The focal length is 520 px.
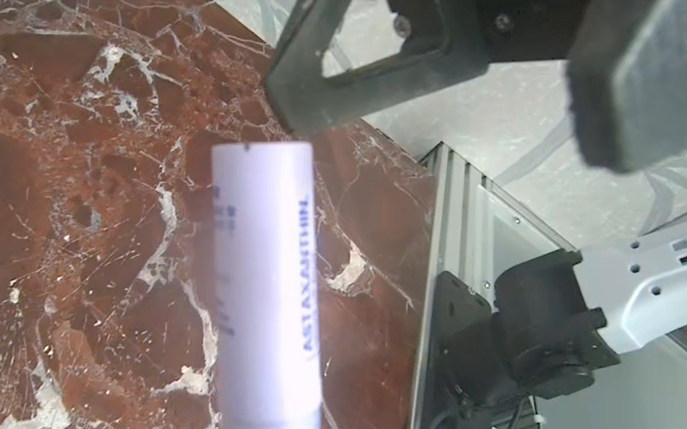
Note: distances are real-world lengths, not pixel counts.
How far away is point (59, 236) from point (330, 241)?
0.25 m

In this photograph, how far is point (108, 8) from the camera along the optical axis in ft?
1.58

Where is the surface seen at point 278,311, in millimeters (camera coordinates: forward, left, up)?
(79, 10, -14)

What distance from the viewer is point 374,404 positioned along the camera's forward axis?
0.45 metres

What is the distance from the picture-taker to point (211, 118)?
0.49 meters

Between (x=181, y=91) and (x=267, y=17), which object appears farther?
(x=267, y=17)

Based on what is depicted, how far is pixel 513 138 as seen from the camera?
0.73 m

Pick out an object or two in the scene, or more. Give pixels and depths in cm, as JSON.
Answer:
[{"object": "lilac lipstick", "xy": [265, 288], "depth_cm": 7.8}]

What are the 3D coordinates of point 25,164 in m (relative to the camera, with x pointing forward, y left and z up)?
(0.351, 0.232, 0.034)

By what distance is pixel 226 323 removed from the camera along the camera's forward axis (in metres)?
0.08

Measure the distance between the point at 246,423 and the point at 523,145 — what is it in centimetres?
71.0

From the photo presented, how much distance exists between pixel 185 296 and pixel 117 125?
154mm

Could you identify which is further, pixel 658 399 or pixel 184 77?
pixel 658 399

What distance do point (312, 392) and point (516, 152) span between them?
2.319ft

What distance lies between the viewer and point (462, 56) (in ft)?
0.51

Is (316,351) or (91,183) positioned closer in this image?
(316,351)

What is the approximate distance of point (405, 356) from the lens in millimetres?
495

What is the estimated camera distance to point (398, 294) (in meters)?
0.53
